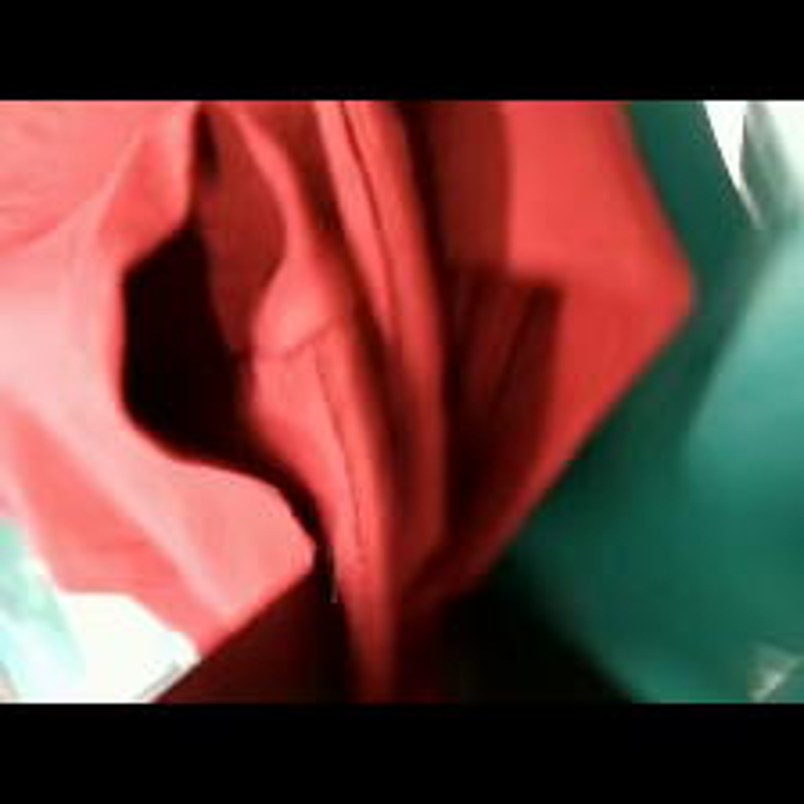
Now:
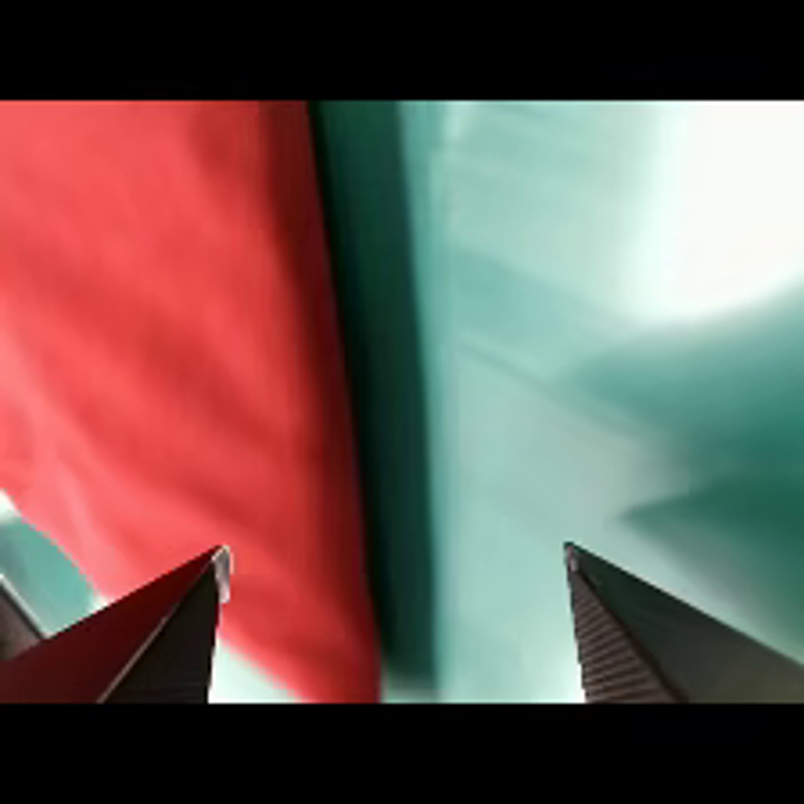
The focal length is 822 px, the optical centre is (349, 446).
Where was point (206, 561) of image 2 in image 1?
on the gripper
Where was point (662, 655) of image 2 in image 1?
on the gripper
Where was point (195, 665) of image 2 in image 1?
on the gripper
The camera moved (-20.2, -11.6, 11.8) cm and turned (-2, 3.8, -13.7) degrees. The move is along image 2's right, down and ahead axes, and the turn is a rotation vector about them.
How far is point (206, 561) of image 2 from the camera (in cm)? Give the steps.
In image 1: it moves with the camera, so can't triangulate
Depth ≈ 16.0 cm
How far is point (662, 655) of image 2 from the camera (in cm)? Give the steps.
In image 1: it moves with the camera, so can't triangulate
Depth ≈ 12.4 cm
